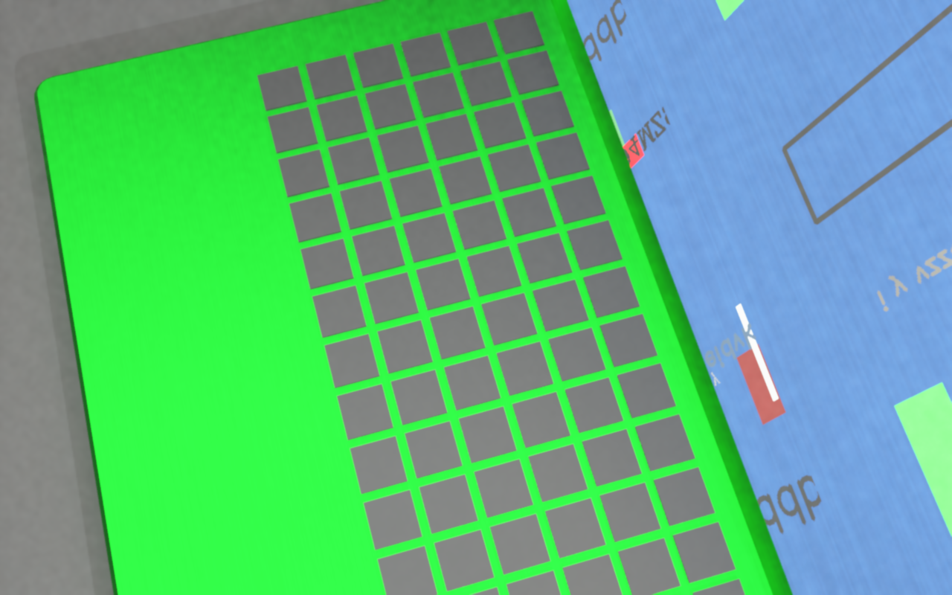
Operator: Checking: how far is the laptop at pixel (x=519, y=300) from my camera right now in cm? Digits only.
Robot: 38.4
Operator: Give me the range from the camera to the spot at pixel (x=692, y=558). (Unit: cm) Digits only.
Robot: 35.2
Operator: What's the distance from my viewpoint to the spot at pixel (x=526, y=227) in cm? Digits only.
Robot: 39.4
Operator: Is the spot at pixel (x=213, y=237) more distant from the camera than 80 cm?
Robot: No
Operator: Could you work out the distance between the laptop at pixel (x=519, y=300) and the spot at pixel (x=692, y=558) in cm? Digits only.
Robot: 10.6
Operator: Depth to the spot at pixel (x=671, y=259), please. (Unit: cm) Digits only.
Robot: 37.9
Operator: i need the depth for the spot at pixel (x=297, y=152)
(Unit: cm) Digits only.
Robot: 40.5
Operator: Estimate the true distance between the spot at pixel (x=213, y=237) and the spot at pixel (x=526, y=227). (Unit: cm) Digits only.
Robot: 11.4
